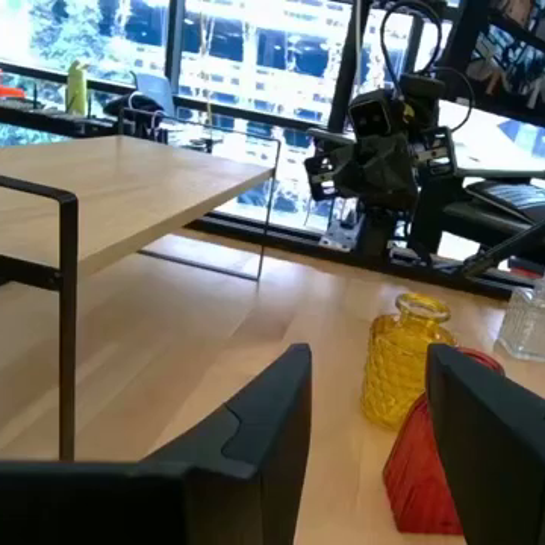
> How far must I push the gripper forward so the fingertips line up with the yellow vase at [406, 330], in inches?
9.4 inches
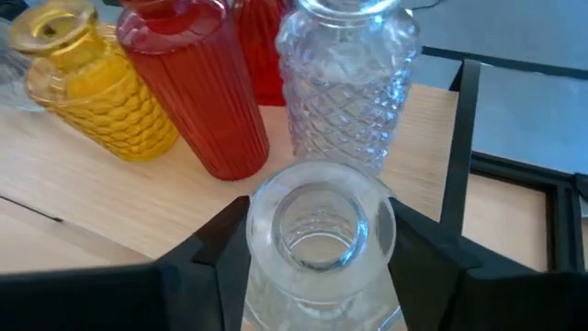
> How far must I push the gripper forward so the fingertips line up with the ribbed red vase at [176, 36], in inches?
1.5 inches
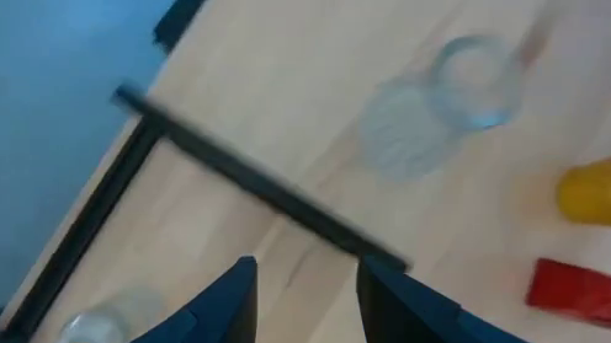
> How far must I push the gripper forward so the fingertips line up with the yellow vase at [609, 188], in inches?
9.1 inches
